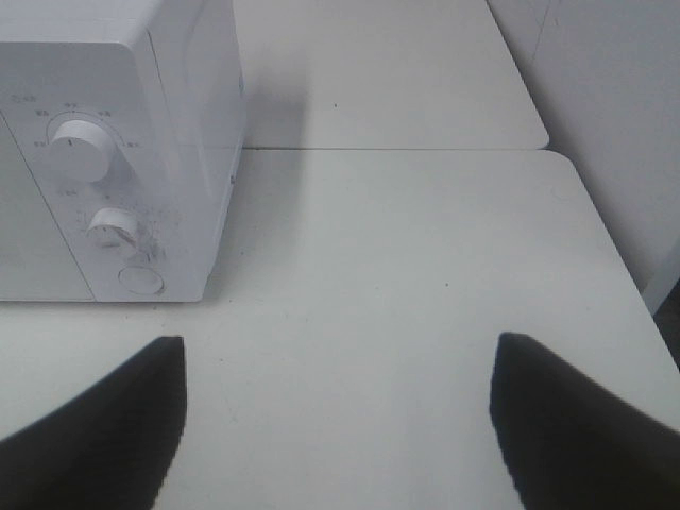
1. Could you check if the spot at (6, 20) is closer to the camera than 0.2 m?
no
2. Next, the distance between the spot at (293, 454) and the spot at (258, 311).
Approximately 0.134 m.
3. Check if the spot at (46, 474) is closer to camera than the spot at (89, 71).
yes
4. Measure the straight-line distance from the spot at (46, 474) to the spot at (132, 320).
Approximately 0.433 m.
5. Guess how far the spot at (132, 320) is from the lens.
It's roughly 0.472 m from the lens.
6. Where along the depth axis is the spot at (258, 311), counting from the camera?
0.478 m or so.
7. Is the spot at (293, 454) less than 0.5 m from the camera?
yes
